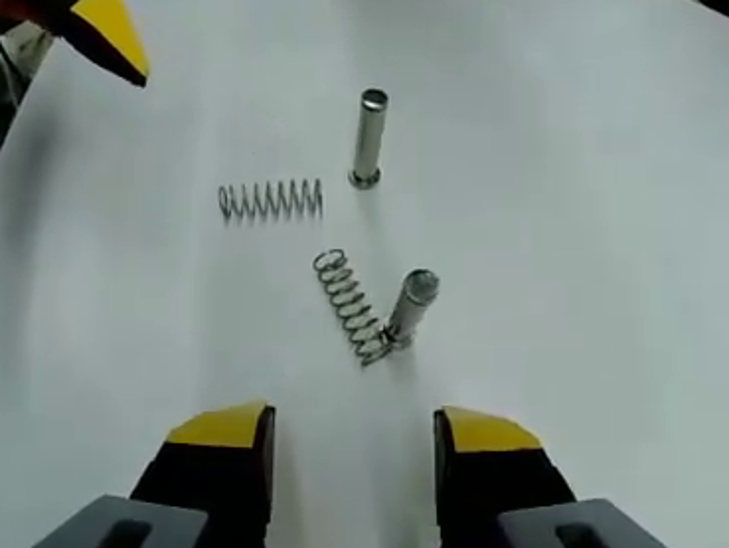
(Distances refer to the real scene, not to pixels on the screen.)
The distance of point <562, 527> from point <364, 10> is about 0.345m.
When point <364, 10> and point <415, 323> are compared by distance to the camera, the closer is point <415, 323>.
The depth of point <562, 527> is 0.056m.
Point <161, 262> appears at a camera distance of 0.191m.
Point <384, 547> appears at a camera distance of 0.149m.
